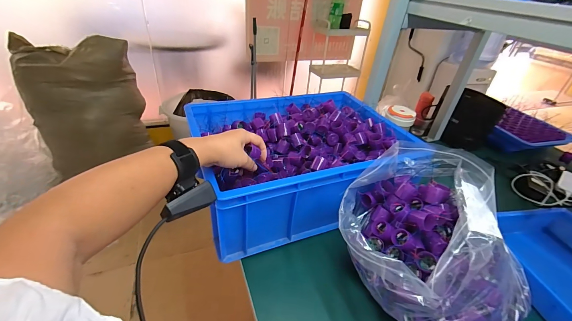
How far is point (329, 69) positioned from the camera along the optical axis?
208.7 cm

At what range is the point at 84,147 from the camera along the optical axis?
153.6 cm

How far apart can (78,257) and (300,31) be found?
2164mm

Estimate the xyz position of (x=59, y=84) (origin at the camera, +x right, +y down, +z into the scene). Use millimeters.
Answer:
(-1153, -389, 1339)

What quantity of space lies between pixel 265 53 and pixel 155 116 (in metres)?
0.974

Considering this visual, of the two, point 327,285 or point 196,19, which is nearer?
point 327,285

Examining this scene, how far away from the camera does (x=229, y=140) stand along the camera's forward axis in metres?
0.409

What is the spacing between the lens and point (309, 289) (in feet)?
1.545

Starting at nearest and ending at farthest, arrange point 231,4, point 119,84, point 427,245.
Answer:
point 427,245 < point 119,84 < point 231,4

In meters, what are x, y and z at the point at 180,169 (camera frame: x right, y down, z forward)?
(-0.133, 0.011, 0.331)

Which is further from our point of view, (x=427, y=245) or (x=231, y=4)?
(x=231, y=4)

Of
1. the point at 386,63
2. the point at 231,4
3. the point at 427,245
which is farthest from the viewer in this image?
the point at 231,4

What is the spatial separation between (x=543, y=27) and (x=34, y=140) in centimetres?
214.8

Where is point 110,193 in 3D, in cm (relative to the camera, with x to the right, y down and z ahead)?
(-17.3, 3.3, 25.8)

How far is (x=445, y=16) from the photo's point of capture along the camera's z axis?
0.592 metres

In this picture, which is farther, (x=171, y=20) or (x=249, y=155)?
(x=171, y=20)

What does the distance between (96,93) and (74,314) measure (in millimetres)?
1581

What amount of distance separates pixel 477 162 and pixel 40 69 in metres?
1.849

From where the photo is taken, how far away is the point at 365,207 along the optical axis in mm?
527

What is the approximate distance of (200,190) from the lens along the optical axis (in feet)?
1.173

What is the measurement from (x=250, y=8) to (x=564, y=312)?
82.60 inches

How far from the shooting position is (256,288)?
0.452m

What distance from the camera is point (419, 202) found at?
474 mm
